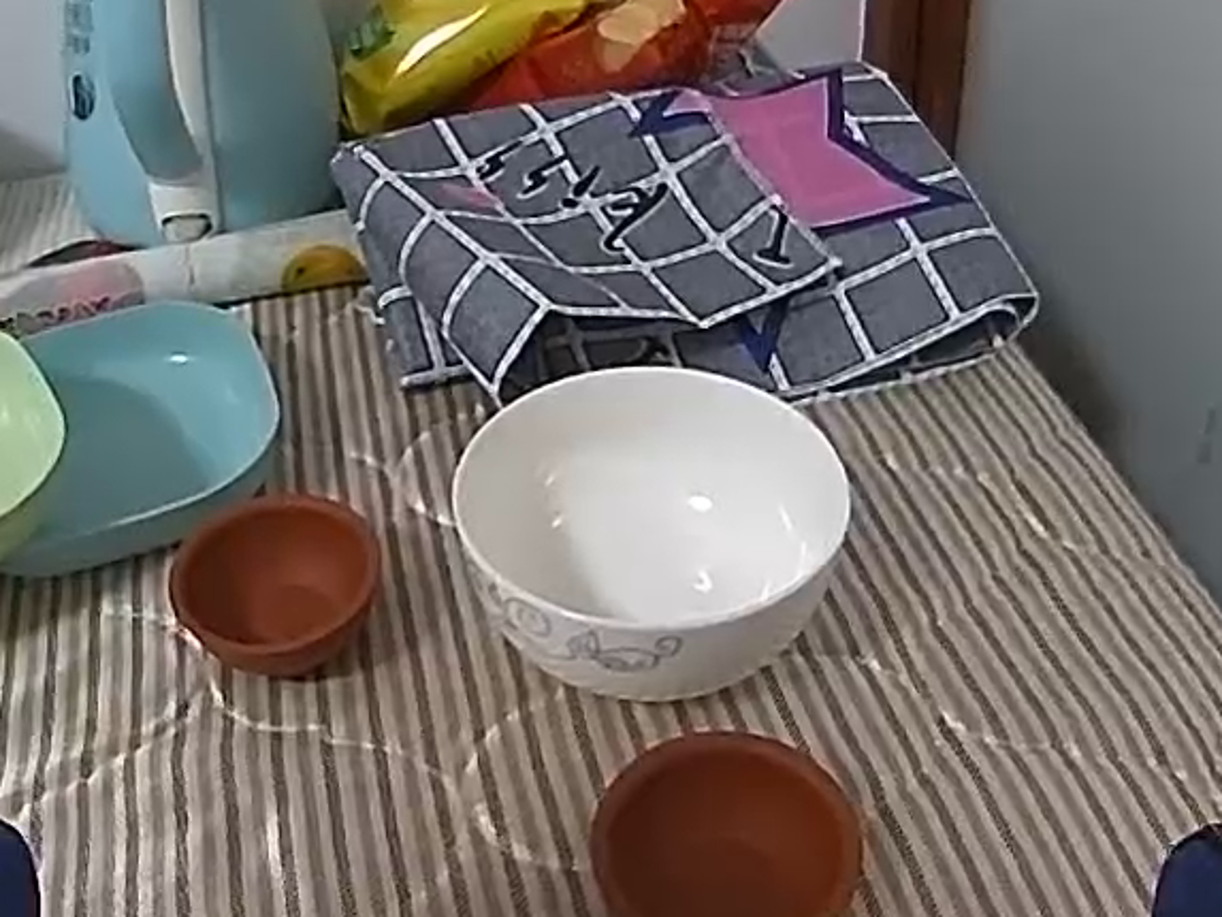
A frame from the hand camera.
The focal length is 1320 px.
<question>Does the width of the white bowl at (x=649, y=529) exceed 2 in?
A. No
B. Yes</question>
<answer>B</answer>
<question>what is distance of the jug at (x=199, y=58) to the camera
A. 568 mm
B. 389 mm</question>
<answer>A</answer>
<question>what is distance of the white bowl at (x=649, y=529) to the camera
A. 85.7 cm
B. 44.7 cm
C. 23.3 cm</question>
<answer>B</answer>
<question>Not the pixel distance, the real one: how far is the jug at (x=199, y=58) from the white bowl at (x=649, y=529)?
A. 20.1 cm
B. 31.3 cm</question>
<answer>B</answer>
